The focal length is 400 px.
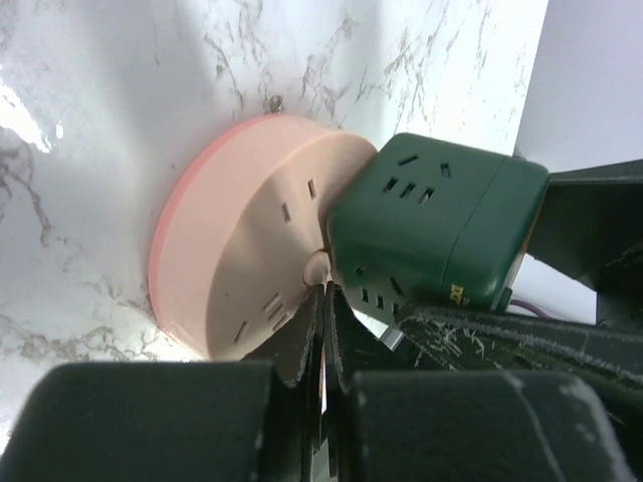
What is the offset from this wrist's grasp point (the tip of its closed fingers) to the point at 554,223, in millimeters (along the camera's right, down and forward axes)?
(91, -26, 5)

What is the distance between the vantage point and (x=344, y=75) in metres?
0.165

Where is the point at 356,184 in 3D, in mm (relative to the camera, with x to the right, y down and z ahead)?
(10, -20, 136)

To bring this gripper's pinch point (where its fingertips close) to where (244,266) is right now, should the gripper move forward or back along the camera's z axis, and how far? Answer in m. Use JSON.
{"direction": "back", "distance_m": 0.036}

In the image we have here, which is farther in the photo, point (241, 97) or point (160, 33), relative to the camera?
point (241, 97)

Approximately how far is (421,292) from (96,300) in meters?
0.097

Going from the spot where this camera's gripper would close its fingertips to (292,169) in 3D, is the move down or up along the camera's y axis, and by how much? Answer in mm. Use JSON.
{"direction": "up", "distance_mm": 40}

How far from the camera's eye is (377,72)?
0.183 m

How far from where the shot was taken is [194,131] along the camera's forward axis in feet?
0.387

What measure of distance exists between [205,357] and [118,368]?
90 millimetres

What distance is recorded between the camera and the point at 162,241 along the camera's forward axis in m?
0.116

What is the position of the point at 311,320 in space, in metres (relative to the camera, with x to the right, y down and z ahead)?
(-0.004, 0.021, 0.104)

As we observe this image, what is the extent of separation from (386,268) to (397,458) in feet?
0.321

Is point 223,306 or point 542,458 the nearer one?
point 542,458

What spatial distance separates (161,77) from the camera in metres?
0.104

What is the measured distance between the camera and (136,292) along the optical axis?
123 millimetres

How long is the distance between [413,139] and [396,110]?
0.236 ft

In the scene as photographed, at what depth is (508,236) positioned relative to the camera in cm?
11.1

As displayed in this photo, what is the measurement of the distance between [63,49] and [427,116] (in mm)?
201

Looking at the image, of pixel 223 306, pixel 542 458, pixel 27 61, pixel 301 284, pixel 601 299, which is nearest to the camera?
pixel 542 458

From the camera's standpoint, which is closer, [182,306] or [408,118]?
[182,306]

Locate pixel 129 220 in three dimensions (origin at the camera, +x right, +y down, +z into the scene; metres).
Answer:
(-0.057, -0.006, 0.112)

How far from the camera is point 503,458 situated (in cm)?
2.9

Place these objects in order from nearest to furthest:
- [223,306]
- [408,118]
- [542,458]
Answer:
[542,458] → [223,306] → [408,118]

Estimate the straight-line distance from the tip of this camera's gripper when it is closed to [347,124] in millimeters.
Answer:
79

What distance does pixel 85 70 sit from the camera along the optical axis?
0.090 metres
